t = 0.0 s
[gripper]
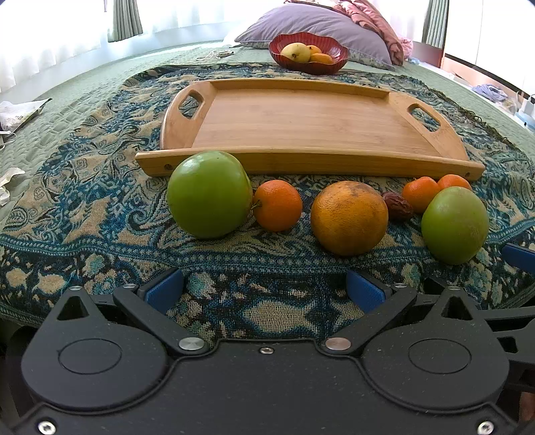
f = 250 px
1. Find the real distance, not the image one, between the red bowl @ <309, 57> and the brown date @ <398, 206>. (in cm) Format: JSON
{"result_cm": 52.6}
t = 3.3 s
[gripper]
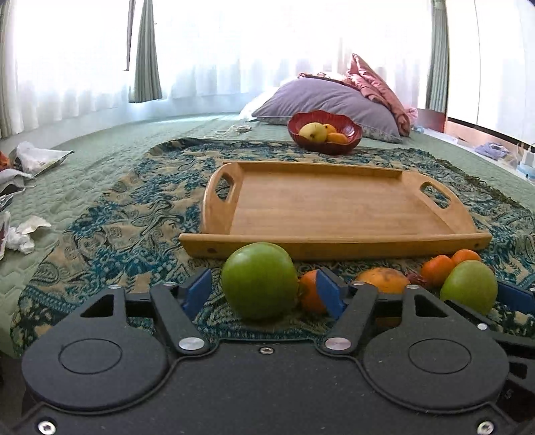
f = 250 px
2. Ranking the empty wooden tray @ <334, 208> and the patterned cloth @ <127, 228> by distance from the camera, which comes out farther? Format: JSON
{"result": "empty wooden tray"}
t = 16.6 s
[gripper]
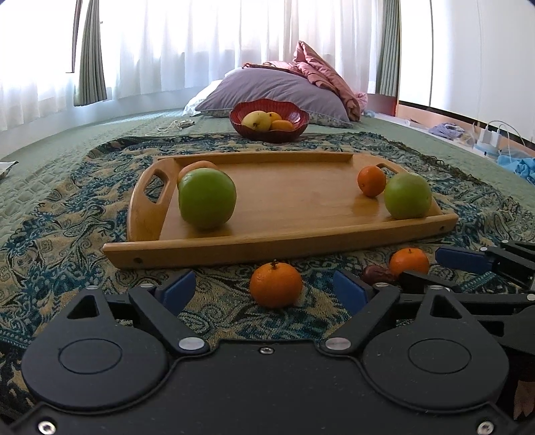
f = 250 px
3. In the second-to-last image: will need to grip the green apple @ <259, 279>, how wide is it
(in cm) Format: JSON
{"result_cm": 5.3}
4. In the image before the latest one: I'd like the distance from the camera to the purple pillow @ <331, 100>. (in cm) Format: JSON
{"result_cm": 99.0}
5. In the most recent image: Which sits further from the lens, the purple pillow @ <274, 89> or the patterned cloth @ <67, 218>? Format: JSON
{"result": "purple pillow"}
